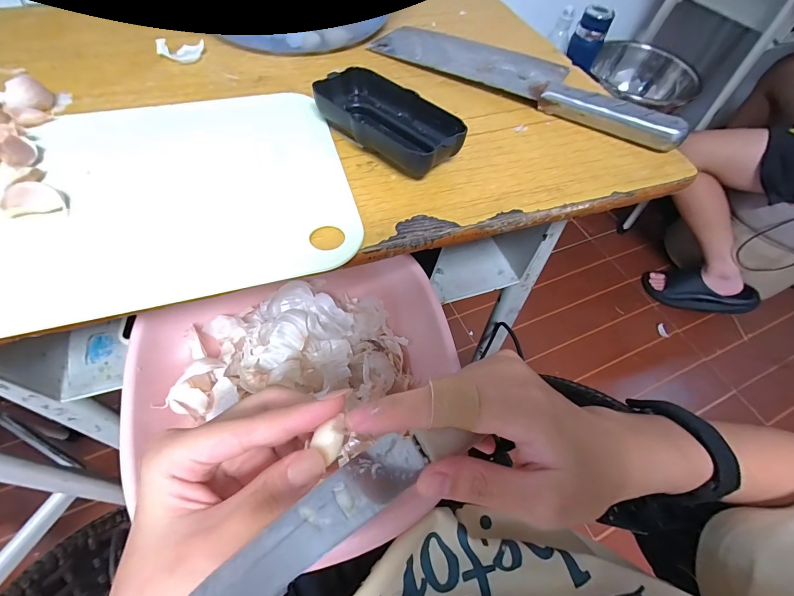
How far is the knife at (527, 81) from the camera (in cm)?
31.9
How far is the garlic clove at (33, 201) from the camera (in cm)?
20.1
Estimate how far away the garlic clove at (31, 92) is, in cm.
25.6
